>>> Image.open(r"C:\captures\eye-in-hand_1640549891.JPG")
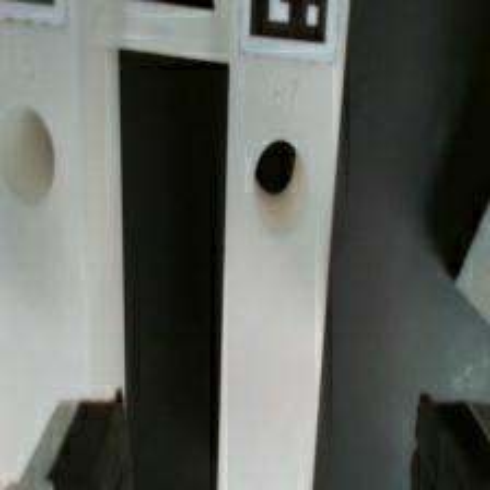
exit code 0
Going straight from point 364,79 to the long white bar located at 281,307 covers 56 millimetres.
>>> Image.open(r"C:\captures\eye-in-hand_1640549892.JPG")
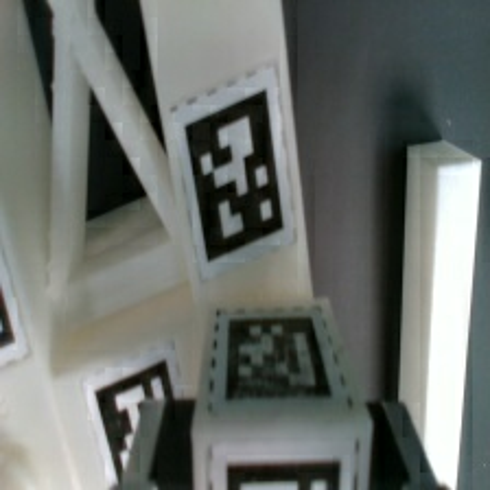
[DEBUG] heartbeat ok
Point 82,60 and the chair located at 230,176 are 44 millimetres apart.
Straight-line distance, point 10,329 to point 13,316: 3 millimetres.
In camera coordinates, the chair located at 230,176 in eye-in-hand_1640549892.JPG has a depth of 90 millimetres.
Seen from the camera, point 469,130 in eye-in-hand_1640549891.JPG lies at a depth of 123 millimetres.
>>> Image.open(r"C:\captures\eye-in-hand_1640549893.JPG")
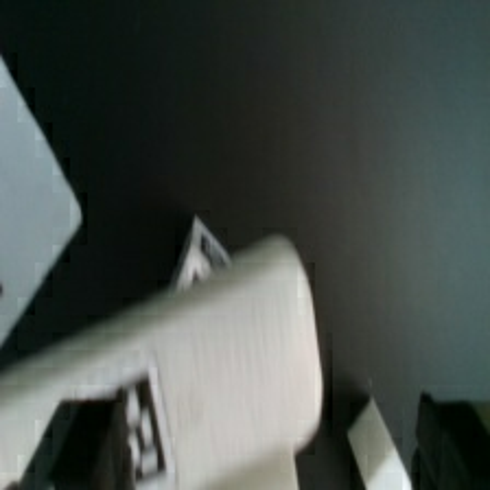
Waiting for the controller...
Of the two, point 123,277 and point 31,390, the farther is point 123,277.
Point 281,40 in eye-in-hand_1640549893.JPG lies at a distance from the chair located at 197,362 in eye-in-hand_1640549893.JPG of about 117 millimetres.
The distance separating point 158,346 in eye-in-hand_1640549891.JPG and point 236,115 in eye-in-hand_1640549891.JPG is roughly 69 millimetres.
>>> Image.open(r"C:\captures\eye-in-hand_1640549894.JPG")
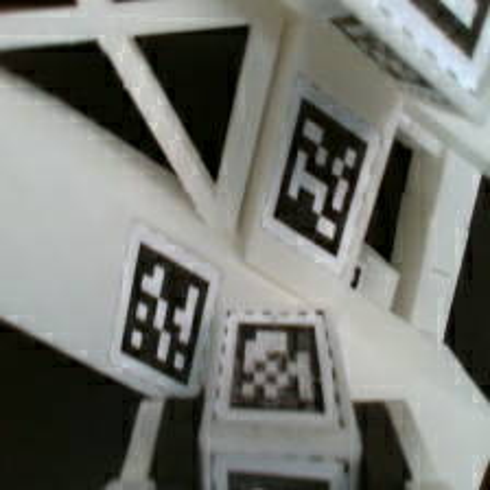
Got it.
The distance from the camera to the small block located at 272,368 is 71 millimetres.
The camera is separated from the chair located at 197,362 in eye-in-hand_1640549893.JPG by 107 millimetres.
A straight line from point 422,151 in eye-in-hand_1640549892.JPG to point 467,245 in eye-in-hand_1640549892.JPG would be 33 millimetres long.
